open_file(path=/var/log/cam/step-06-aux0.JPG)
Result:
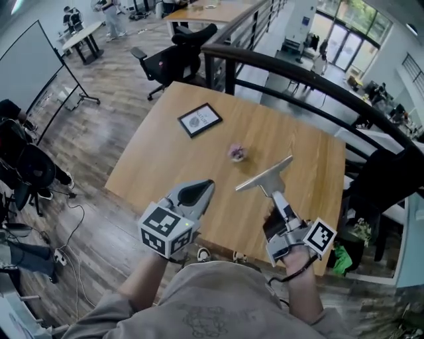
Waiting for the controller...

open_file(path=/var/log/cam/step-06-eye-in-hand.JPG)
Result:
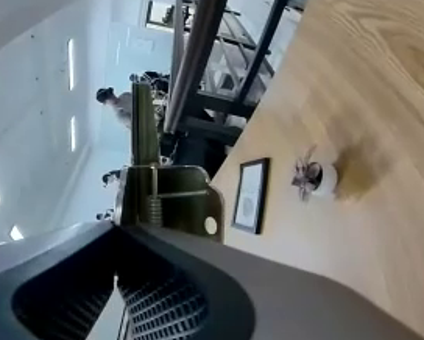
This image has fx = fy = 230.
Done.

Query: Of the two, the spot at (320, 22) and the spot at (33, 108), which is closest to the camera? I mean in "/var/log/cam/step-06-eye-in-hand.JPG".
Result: Between the spot at (33, 108) and the spot at (320, 22), the nearer to the camera turns out to be the spot at (320, 22).
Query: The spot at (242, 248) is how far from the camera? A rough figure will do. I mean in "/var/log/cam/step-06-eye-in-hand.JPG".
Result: From the lens, the spot at (242, 248) is about 0.7 m away.
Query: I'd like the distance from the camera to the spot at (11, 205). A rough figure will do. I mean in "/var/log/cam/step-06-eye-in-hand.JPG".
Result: The z-distance from the camera to the spot at (11, 205) is 4.2 m.
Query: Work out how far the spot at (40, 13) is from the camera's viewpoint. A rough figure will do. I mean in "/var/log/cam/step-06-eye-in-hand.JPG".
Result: Looking through the camera, the spot at (40, 13) is about 1.3 m away.
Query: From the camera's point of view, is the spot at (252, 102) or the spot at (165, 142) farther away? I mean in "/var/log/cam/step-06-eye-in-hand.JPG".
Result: Ranking the spot at (165, 142) and the spot at (252, 102) by depth, the farther comes out as the spot at (165, 142).
